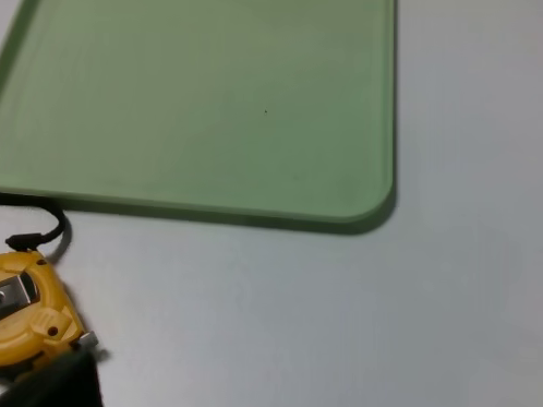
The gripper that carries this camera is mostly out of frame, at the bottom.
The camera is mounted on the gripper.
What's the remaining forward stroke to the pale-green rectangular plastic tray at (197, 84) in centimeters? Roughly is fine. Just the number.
37

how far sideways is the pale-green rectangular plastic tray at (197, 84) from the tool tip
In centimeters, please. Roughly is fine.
left: 10

